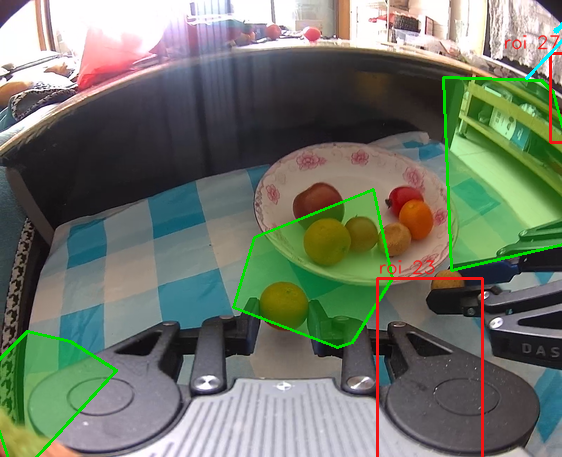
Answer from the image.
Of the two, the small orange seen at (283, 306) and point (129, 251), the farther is point (129, 251).
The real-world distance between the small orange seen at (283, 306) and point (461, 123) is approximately 139.6 cm.
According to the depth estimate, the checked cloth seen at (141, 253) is 22.3 cm from the camera.
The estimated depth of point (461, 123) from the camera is 98.9 cm.
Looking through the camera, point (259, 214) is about 20.6 cm away.
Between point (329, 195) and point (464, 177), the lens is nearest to point (329, 195).
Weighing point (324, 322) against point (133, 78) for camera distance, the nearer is point (324, 322).
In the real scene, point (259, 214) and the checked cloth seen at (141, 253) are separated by 12.2 cm, point to point.
